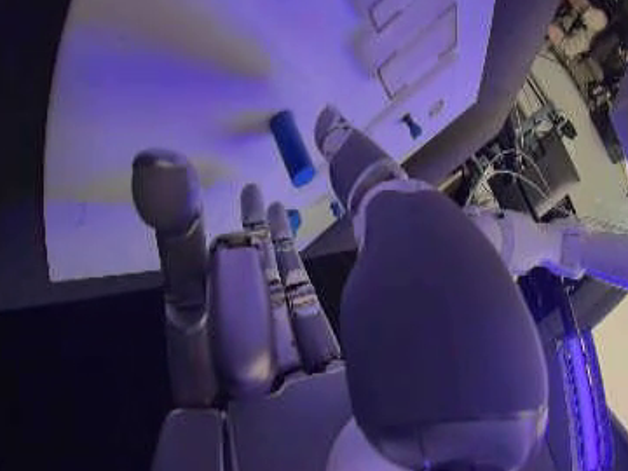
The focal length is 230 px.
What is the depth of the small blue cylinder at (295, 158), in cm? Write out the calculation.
Actual size ~ 4.1 cm
Opposite edges: (278, 114), (306, 184)
Size in the image = sqrt((306 - 278)**2 + (184 - 114)**2) = 75 px
Distance from the camera = focal length * actual size / size in the image = 230 * 4.1 / 75 = 12.6 cm
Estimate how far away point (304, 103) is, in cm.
15.6
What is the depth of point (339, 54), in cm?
13.6
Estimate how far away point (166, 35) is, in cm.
6.9
